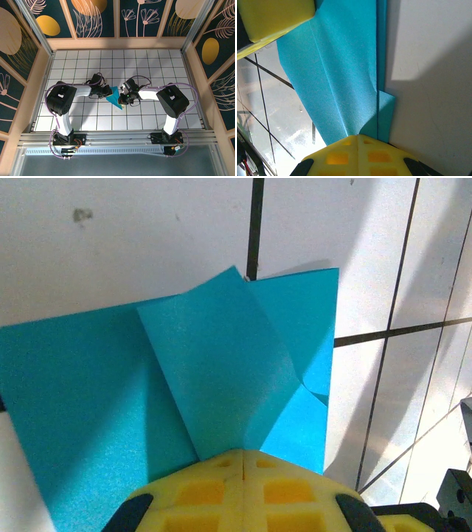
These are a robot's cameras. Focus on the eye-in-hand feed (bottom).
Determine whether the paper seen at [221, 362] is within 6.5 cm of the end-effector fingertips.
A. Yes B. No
A.
